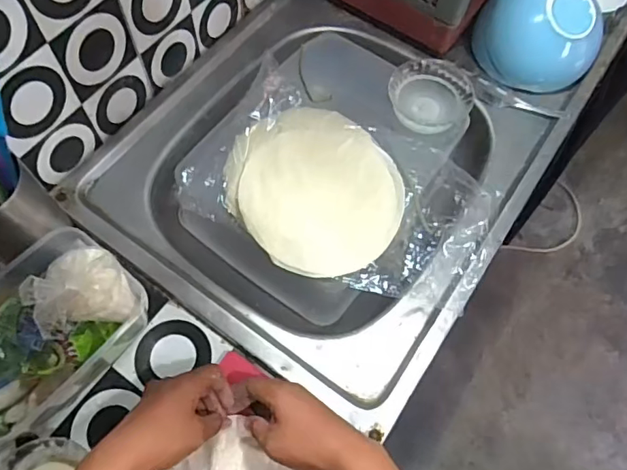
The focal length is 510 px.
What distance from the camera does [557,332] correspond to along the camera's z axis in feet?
4.91

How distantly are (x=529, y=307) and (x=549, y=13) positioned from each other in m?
1.00

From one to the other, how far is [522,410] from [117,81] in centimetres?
129.7

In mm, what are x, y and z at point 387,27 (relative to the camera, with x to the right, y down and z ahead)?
(119, -335, 827)

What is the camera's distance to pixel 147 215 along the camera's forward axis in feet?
2.19

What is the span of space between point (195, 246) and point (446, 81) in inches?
16.43

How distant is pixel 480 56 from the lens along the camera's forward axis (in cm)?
80.0

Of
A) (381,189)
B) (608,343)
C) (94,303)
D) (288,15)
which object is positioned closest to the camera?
(94,303)

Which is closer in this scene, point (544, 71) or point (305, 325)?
point (305, 325)

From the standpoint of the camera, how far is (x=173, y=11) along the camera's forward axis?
2.221ft

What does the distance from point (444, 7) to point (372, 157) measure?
0.26 meters

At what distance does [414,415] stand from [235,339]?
91.4 cm

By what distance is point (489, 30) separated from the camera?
2.568 feet

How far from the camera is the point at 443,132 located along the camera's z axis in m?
0.70

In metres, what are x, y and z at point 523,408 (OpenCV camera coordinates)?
(0.567, 0.470, 1.413)

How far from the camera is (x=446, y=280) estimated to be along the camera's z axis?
2.078 ft

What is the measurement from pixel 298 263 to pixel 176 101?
32.3 centimetres

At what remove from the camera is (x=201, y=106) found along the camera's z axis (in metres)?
0.75

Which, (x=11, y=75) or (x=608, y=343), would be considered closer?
(x=11, y=75)

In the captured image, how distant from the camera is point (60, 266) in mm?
507

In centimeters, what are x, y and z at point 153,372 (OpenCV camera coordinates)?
(-18.3, 15.7, 58.5)

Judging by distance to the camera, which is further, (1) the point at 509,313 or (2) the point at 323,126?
(1) the point at 509,313

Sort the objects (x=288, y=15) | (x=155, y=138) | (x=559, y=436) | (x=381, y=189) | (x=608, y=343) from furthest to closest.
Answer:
(x=608, y=343) → (x=559, y=436) → (x=288, y=15) → (x=155, y=138) → (x=381, y=189)
